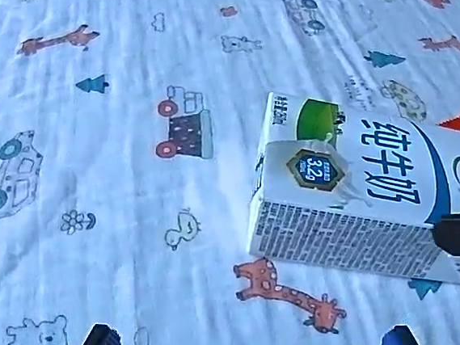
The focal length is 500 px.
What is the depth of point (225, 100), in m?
0.276
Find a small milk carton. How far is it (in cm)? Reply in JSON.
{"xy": [352, 191], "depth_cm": 19.2}
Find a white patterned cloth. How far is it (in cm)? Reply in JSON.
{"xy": [6, 154], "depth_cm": 23.1}
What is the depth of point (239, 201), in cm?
23.4
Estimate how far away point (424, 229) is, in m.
0.190
